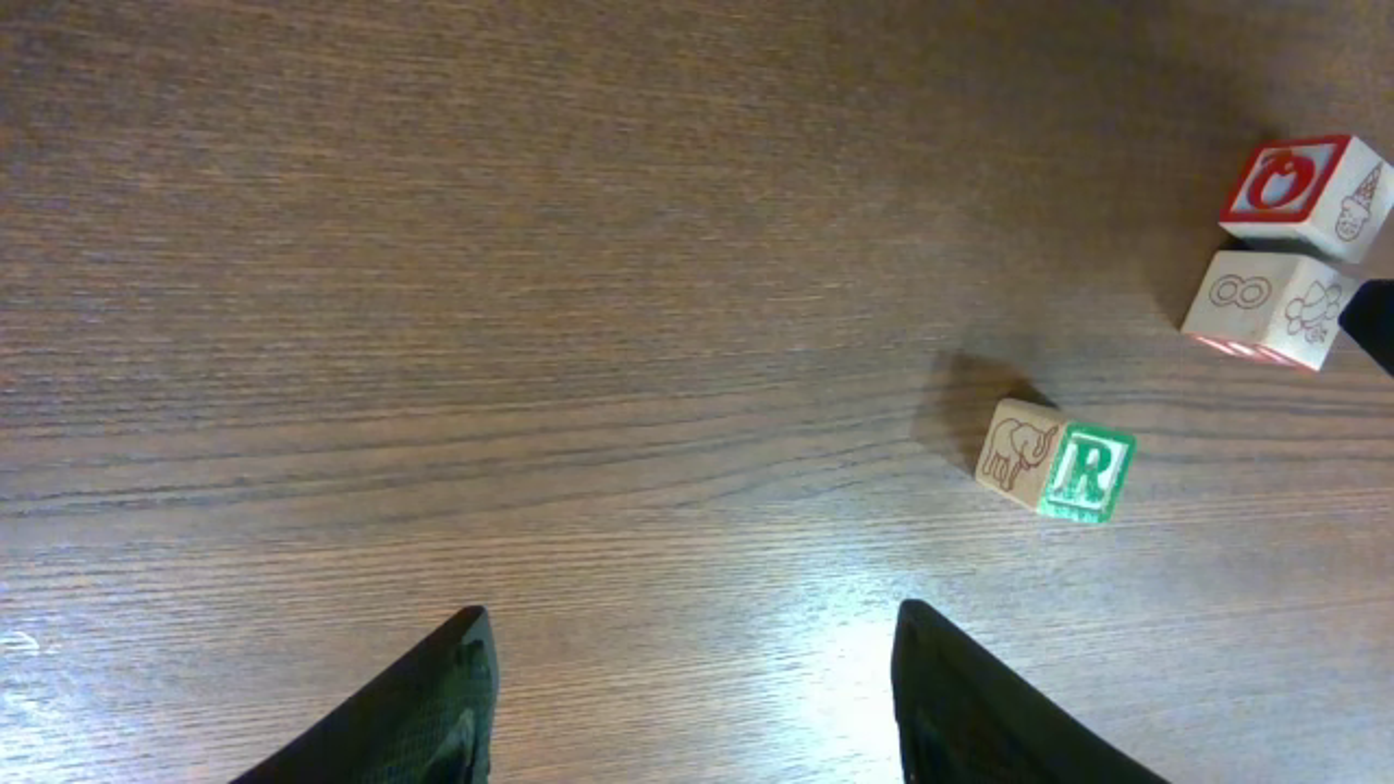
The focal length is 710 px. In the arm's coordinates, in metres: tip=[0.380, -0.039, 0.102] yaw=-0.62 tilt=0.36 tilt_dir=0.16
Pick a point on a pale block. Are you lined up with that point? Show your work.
Pale block: at (1275, 295)
Going straight down, the gripper lands at: (594, 432)
Offset right in the image ~ 0.216 m
Offset up in the image ~ 0.039 m
Image right, in the arm's axes = (cos(yaw), sin(yaw)) = (cos(-0.62), sin(-0.62)) = (0.814, -0.581)
Image up, in the arm's axes = (-sin(yaw), cos(yaw)) = (0.581, 0.814)
Move = offset right * image right + offset up * image up = 0.216 * (0.814, -0.581) + 0.039 * (0.581, 0.814) = (0.198, -0.094) m
Goal = tip + move = (0.380, -0.039) + (0.198, -0.094) = (0.578, -0.133) m
Length of the move = sqrt(0.198**2 + (-0.094)**2) = 0.219 m
Lined up (within 0.02 m)? 0.219 >= 0.02, so no
